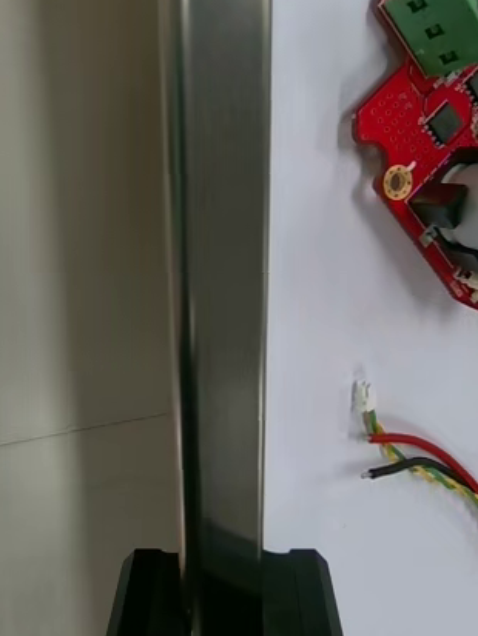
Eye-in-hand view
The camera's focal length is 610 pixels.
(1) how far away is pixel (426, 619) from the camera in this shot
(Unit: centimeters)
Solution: Somewhere near 19.9 centimeters.
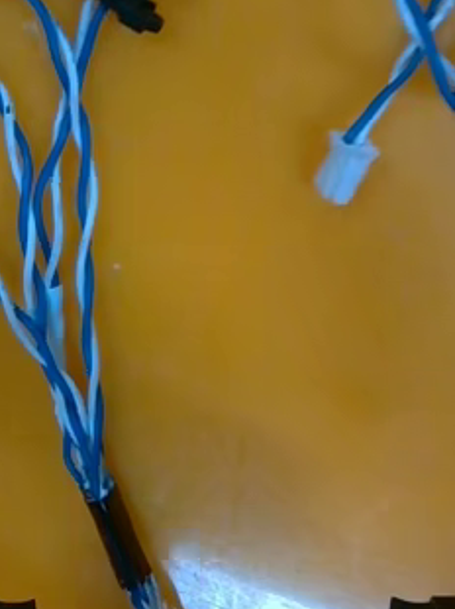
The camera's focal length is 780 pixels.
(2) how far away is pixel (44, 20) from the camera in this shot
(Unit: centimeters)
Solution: Somewhere near 9.1 centimeters.
